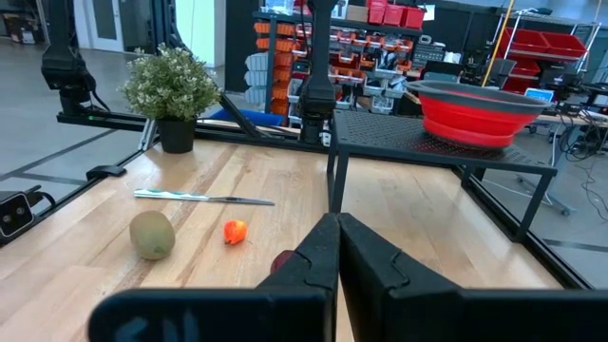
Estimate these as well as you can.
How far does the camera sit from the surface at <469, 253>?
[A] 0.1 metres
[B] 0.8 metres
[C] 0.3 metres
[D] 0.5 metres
D

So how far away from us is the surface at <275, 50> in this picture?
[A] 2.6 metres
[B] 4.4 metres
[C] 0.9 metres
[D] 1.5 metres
A

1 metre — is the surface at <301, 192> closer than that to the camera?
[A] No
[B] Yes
B

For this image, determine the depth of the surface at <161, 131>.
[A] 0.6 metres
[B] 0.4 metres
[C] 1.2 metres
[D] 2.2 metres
A

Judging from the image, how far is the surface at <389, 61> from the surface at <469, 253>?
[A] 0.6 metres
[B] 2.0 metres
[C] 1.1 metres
B

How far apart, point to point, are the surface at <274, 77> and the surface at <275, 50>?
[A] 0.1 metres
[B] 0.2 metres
B

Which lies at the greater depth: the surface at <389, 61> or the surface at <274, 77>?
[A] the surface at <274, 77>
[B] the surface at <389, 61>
A

